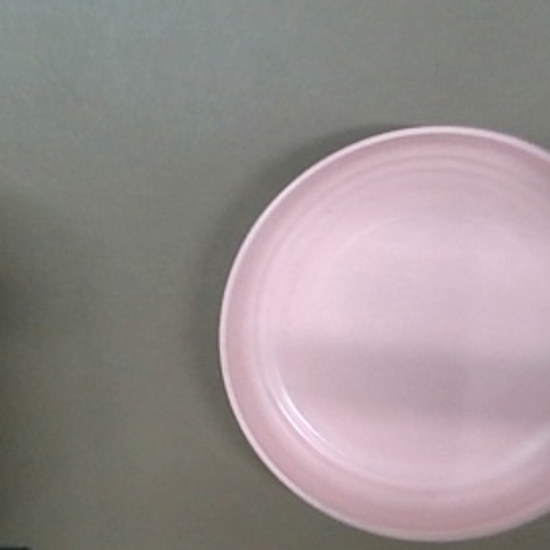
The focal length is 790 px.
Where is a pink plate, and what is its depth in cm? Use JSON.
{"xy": [438, 333], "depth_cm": 38.3}
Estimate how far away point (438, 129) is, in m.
0.338
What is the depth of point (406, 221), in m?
0.369
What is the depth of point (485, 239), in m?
0.370
